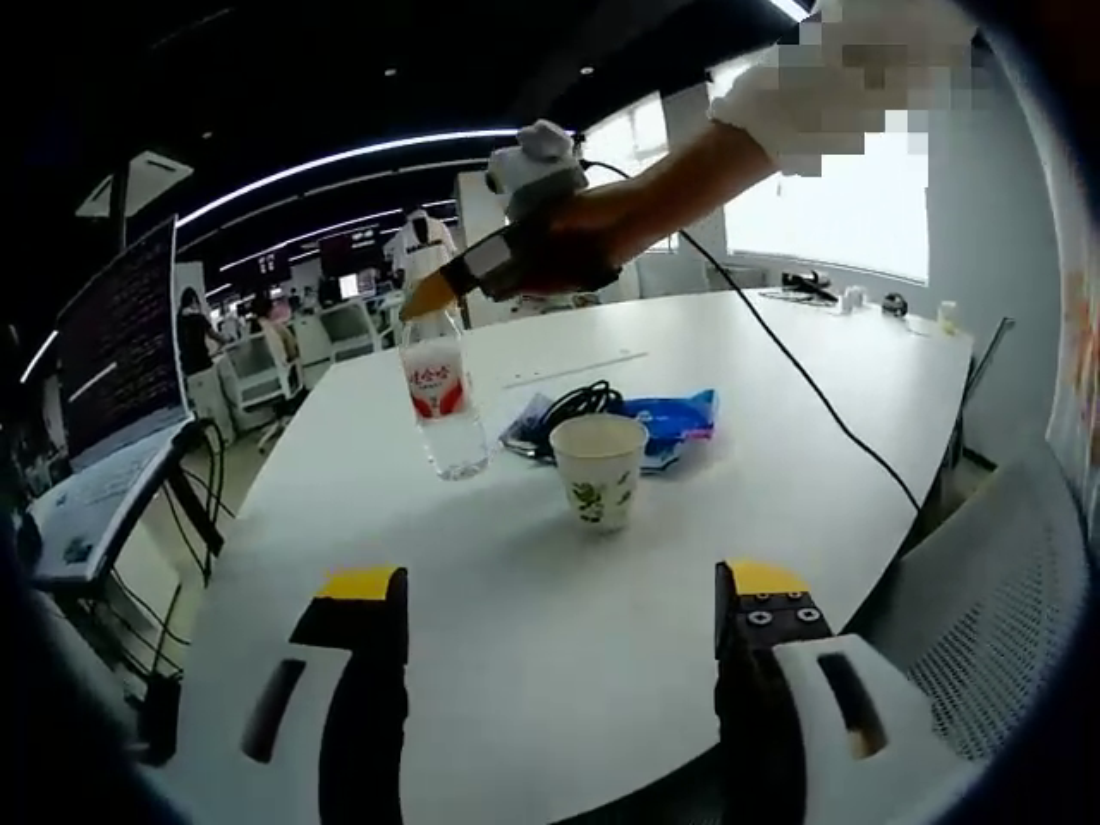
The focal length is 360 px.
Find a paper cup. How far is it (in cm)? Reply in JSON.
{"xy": [586, 468], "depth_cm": 25.3}
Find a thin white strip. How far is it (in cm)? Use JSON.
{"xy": [478, 133], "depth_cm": 340.4}
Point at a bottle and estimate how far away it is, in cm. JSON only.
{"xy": [449, 420], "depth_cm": 29.8}
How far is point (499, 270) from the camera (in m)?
0.25
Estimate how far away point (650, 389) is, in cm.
54.3
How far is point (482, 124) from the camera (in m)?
3.34
